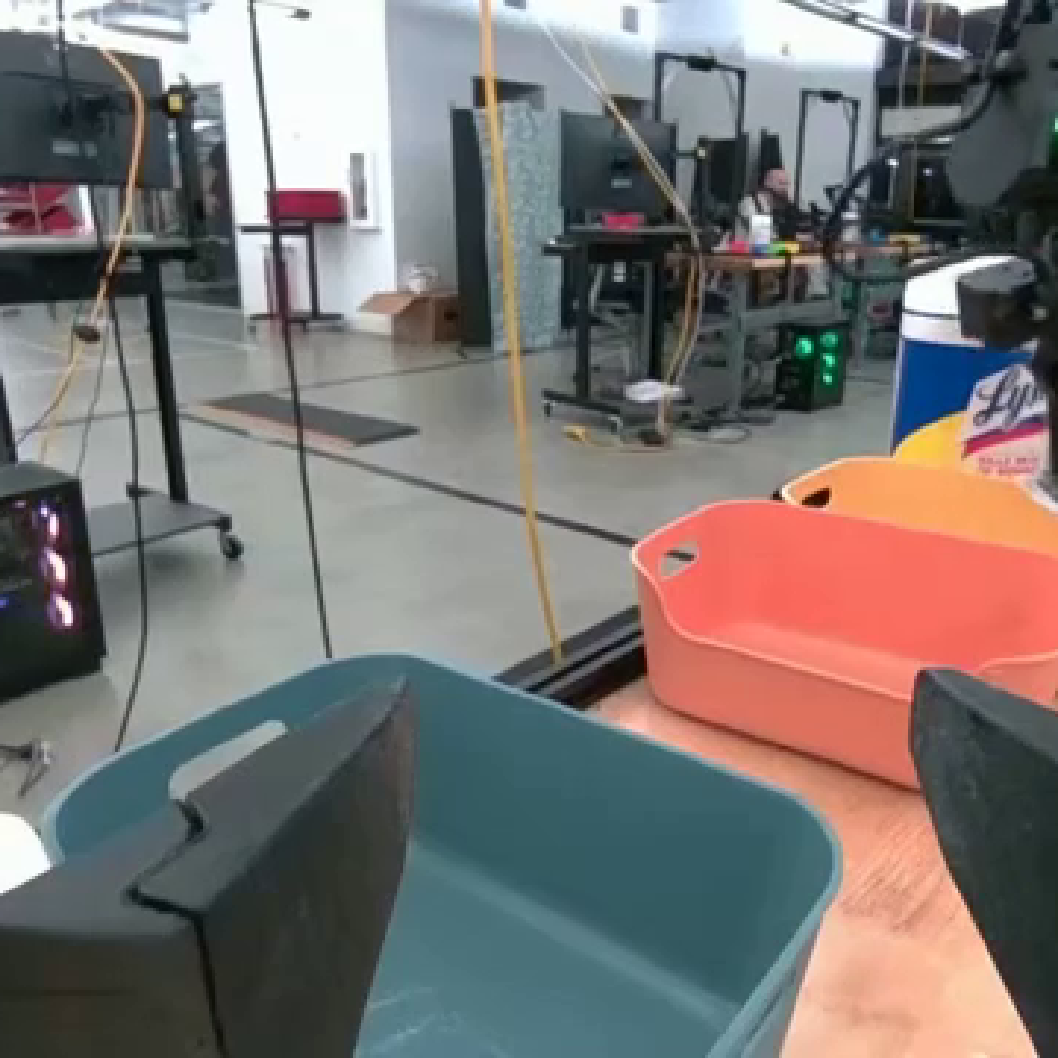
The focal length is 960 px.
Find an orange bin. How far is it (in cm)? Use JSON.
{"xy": [818, 603], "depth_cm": 55.7}
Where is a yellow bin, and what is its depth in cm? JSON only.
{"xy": [924, 498], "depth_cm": 64.1}
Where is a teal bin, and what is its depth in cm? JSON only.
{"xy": [615, 891], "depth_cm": 32.0}
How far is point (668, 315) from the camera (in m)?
4.30
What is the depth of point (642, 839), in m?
0.31
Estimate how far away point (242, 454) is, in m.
3.52
